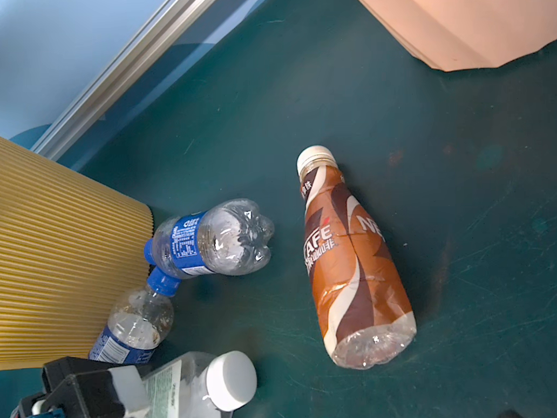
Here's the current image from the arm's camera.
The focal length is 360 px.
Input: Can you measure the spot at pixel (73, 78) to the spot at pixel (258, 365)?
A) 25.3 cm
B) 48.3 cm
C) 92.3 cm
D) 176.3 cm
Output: B
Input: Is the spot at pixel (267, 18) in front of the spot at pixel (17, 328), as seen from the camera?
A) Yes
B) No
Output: B
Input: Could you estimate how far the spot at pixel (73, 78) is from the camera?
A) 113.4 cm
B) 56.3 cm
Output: B
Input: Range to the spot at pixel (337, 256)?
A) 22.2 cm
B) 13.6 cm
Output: A
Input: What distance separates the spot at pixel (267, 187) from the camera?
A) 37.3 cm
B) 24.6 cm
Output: A
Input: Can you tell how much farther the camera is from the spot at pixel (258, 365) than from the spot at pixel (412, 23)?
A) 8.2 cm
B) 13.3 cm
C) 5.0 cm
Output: A
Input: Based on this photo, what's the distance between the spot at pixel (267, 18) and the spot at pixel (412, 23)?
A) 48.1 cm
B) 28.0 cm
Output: B
